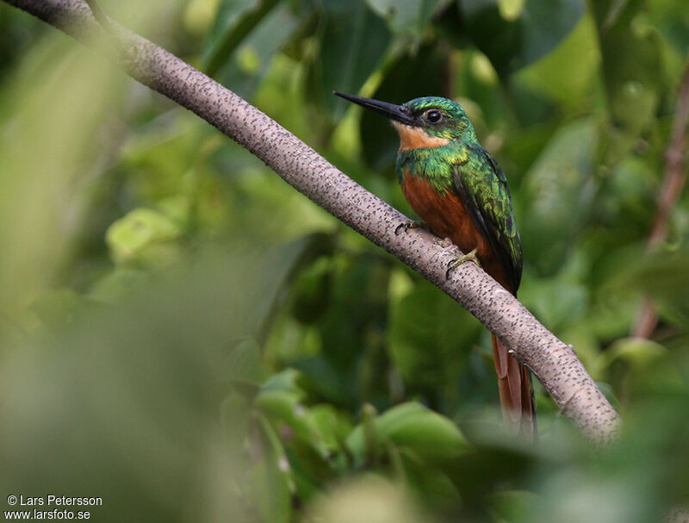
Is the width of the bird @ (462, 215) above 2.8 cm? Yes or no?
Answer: yes
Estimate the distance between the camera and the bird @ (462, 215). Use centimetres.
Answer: 73.6 cm
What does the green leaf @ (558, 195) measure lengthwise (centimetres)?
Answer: 8.6 cm
